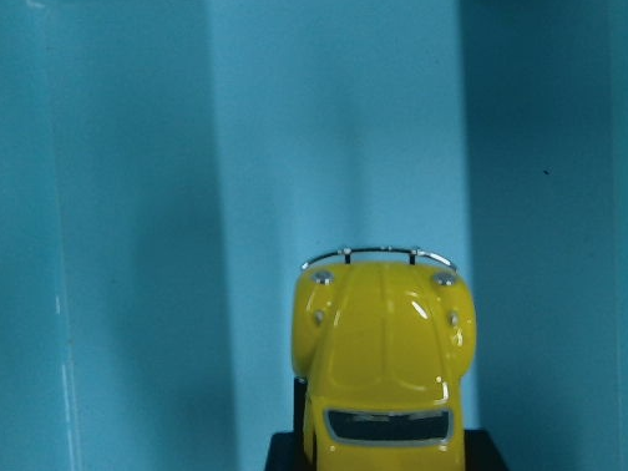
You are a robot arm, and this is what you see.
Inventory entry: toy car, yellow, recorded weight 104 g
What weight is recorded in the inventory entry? 104 g
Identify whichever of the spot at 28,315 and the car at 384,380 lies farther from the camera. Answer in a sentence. The spot at 28,315 is more distant.
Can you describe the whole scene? A yellow toy car with rounded fenders and a shiny bumper is seen from above, with its front pointing toward the top of the photo. It is against a blue background with lighter and darker vertical bands. Dark parts show beside the car at the bottom edge.
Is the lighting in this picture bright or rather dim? Rather dim
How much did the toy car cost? I can't tell the toy car's price from a photo.
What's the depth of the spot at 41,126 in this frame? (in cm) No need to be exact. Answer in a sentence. Its depth is about 21 centimeters.
